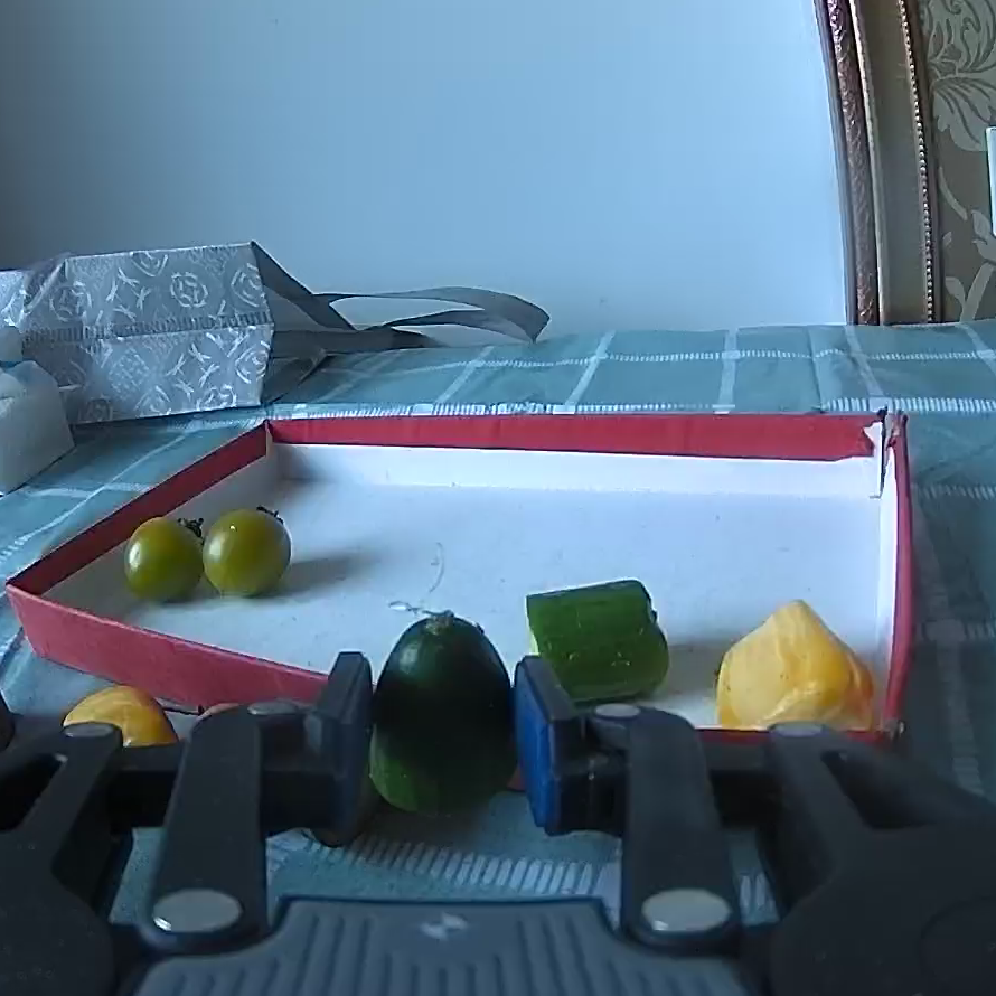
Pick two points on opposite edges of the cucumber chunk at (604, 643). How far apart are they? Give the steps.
Actual size ≈ 3.6 cm
Edges: (536, 653), (664, 635)
Size in pixels = √((664 - 536)² + (653 - 635)²) = 129 px
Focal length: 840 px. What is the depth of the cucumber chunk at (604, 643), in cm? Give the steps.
Distance from the camera = focal length · actual size / size in pixels = 840 · 3.6 / 129 = 23.4 cm
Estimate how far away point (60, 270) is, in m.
0.589
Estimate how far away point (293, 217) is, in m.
0.840
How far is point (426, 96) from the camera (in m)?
0.744
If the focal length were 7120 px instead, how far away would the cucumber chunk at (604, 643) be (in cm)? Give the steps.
Distance from the camera = focal length · actual size / size in pixels = 7120 · 3.6 / 129 = 198.7 cm
